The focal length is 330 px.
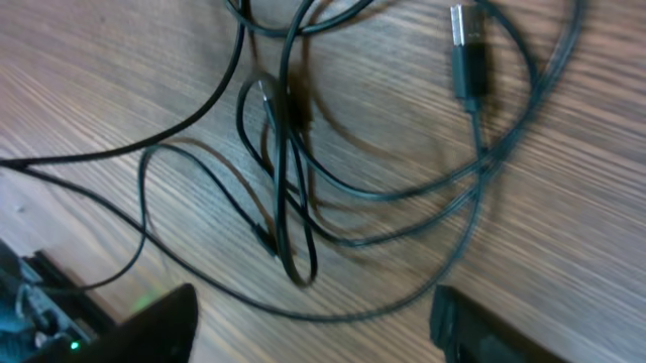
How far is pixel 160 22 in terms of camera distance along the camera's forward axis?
183 mm

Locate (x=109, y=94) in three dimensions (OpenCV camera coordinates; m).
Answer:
(-0.148, -0.061, 0.229)

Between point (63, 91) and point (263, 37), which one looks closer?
point (263, 37)

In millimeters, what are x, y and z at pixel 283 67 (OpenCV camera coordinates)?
(-17, -52, 149)

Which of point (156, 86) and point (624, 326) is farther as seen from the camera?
point (156, 86)

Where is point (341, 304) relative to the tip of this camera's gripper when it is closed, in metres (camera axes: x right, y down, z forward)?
(0.012, 0.033, 0.086)

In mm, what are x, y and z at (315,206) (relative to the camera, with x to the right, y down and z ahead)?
(-2, 13, 169)

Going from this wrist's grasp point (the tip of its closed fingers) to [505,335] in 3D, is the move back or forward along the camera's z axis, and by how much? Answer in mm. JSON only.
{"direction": "back", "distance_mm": 30}

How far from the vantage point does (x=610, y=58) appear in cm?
9.8

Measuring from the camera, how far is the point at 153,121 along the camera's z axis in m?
0.213

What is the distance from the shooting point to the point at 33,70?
0.270m

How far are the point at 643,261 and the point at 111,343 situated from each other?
155mm

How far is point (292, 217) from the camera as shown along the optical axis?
0.179m

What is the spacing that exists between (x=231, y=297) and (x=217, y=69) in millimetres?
153

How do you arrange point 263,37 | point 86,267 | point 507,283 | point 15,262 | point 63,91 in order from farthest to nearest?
point 15,262, point 86,267, point 63,91, point 263,37, point 507,283

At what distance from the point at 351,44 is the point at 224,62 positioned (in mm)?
72

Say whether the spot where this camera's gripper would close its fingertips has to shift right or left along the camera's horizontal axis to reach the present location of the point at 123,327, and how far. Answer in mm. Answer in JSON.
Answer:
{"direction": "left", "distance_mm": 40}

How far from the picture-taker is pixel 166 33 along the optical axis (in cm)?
18.4

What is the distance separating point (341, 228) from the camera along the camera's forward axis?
0.165 metres

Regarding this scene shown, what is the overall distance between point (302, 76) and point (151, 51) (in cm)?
10.7

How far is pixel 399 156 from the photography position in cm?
13.9

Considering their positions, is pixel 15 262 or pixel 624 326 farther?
pixel 15 262

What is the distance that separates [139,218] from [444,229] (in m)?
0.230

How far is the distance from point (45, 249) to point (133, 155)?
0.265 m

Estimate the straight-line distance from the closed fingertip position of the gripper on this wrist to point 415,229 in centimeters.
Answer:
6.8

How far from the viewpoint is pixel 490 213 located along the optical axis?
12.8 centimetres

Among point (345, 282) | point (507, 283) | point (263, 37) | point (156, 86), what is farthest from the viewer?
point (156, 86)
